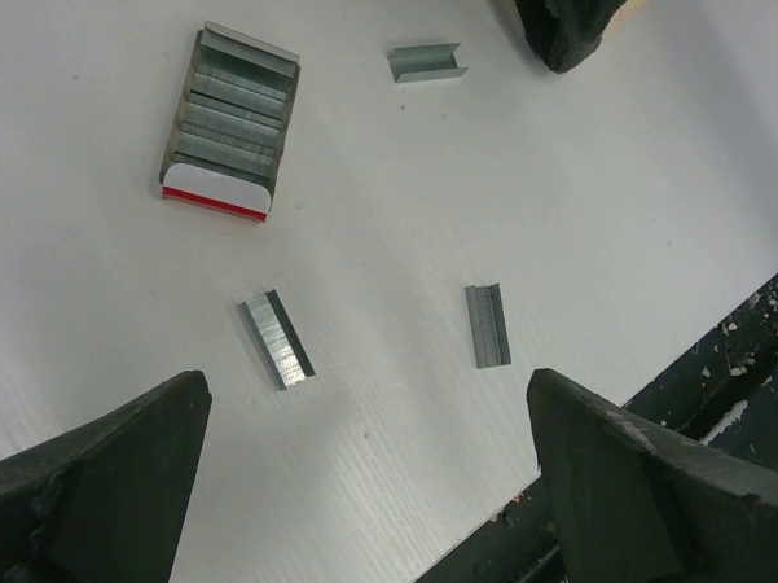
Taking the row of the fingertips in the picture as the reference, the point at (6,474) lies below it.
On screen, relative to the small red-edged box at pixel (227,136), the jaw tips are lower.
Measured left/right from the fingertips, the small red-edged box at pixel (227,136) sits 5.3cm left.
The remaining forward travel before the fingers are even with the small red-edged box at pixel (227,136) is 10.5cm.
